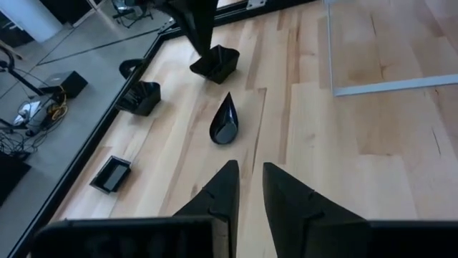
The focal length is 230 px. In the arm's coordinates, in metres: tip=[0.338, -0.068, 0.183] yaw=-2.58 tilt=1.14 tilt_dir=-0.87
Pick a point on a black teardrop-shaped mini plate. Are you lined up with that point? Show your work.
Black teardrop-shaped mini plate: at (225, 124)
Where the gripper would land if it went straight down: below the picture
Error right in the picture ≈ -0.065 m
Error up in the picture ≈ 0.194 m
Picture right, in the arm's axes = (cos(yaw), sin(yaw)) = (cos(-2.58), sin(-2.58)) = (-0.846, -0.533)
Picture up, in the arm's axes = (-sin(yaw), cos(yaw)) = (0.533, -0.846)
Move = error right × picture right + error up × picture up = -0.065 × (-0.846, -0.533) + 0.194 × (0.533, -0.846) = (0.158, -0.129) m
New position = tip + move = (0.338, -0.068) + (0.158, -0.129) = (0.496, -0.197) m
Length of the move = √(0.158² + (-0.129)²) = 0.204 m
Lined up (within 0.02 m)? 0.204 ≥ 0.02, so no
